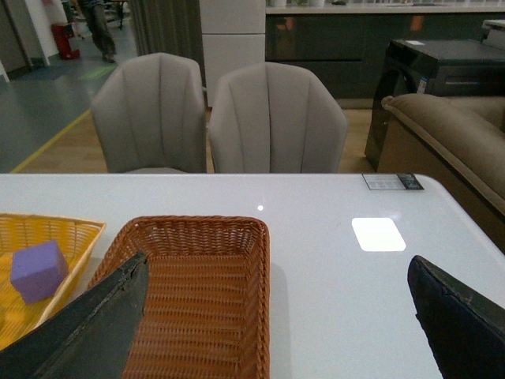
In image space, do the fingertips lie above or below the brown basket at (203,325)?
In the photo, the fingertips are above the brown basket at (203,325).

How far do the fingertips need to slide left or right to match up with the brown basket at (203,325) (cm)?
I'd say 7.7 centimetres to the left.

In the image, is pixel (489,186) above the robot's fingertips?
Yes.

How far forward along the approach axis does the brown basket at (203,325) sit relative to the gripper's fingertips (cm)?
21.2 centimetres.

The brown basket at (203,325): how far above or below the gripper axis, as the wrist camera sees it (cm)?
31.2 centimetres down.

